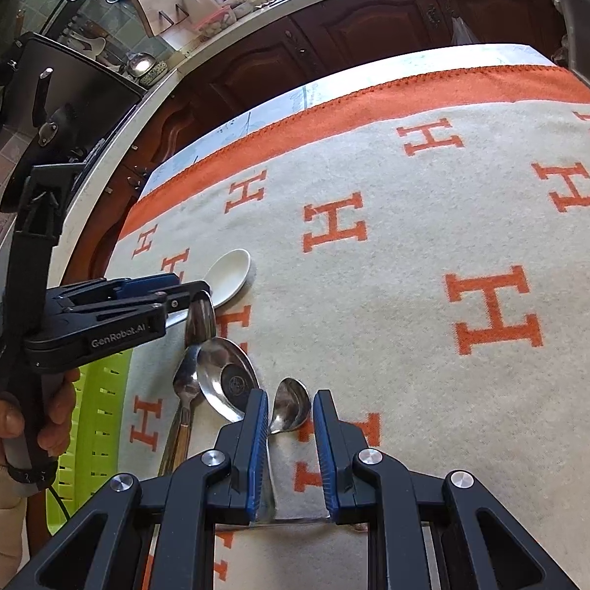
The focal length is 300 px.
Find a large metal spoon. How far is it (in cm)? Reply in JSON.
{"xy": [293, 402], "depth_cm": 16.4}
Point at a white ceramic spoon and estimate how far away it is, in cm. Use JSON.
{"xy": [227, 276], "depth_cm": 23.6}
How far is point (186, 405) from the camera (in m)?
0.206
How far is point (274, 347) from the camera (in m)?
0.191
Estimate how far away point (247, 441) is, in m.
0.089
